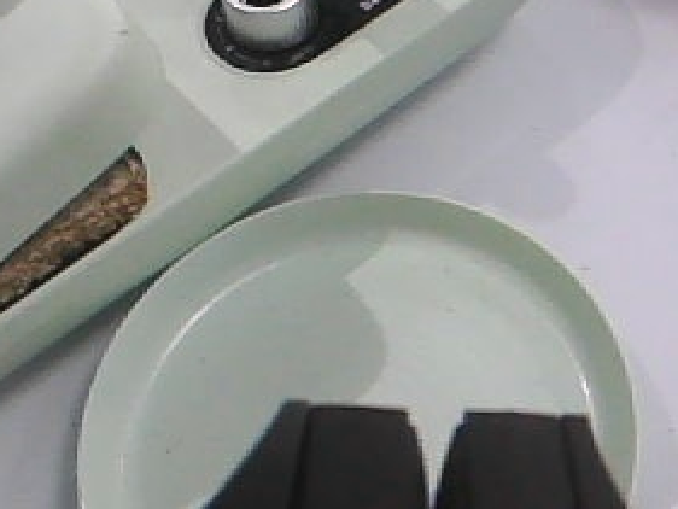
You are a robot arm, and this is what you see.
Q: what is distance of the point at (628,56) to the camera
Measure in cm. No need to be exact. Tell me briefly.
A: Seen from the camera, the point at (628,56) lies at a depth of 49 cm.
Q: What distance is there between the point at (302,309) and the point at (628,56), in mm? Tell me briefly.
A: The point at (302,309) and the point at (628,56) are 180 mm apart.
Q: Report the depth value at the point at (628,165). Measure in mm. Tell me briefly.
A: In camera coordinates, the point at (628,165) has a depth of 461 mm.
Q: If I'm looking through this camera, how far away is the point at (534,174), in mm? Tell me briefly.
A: The point at (534,174) lies at roughly 463 mm from the camera.
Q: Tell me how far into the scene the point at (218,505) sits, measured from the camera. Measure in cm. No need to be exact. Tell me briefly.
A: The point at (218,505) sits 9 cm from the camera.
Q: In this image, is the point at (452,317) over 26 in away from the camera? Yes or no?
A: No.
